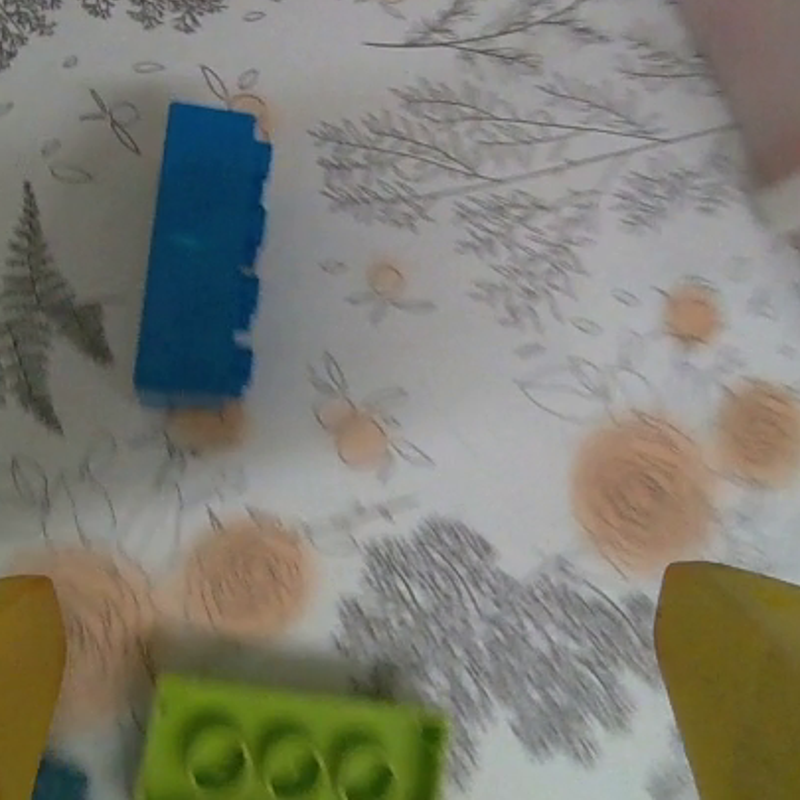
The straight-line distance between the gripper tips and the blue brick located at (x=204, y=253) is 0.090 m.
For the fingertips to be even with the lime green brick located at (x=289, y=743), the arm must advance 0.037 m.
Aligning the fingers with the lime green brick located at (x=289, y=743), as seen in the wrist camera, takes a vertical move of 0.077 m down.
